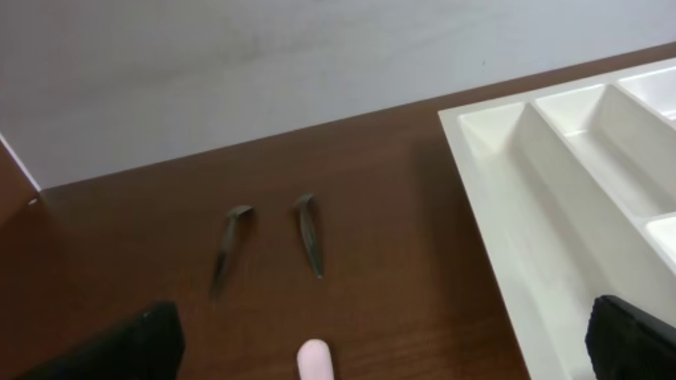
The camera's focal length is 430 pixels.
Relative to the jaws, the side-to-side position of the slim metal utensil located at (229, 238) is six inches left.
Only counting the approach direction, the slim metal utensil located at (229, 238) is forward of the fingertip plane by eleven inches.
